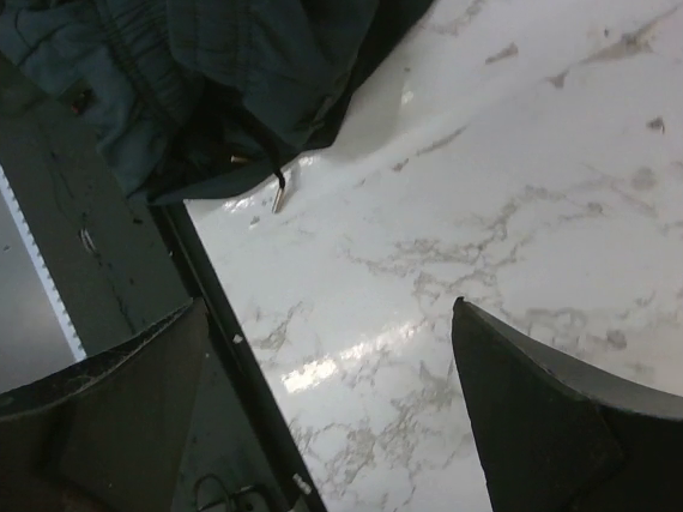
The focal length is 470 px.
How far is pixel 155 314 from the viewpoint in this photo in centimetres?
36.8

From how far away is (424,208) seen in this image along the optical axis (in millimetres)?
310

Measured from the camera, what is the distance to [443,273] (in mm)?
309

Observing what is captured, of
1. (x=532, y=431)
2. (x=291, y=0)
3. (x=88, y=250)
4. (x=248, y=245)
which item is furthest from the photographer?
(x=88, y=250)

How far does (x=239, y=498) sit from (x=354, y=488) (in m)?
0.091

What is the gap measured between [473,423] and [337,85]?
0.650 ft

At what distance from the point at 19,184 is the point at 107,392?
15.64 inches

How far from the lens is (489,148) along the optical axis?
296 millimetres

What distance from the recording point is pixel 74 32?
0.780ft

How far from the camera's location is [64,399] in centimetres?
7.6

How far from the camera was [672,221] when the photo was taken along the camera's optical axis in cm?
27.2

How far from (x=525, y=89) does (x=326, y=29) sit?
0.132 metres

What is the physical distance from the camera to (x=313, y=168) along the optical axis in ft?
1.075

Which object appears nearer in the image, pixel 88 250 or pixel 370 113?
pixel 370 113

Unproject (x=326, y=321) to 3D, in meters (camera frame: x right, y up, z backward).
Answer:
(-0.011, -0.047, -0.334)

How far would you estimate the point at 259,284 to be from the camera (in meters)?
0.346

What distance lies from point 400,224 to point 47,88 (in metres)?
0.239

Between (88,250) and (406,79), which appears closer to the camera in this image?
(406,79)

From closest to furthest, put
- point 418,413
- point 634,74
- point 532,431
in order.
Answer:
1. point 532,431
2. point 634,74
3. point 418,413

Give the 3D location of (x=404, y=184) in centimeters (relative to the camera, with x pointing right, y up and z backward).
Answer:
(4.2, 4.8, -31.2)

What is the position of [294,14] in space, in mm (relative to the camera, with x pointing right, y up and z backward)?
(-23, 118, -226)

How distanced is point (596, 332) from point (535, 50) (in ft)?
0.579

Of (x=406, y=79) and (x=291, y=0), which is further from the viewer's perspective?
(x=406, y=79)
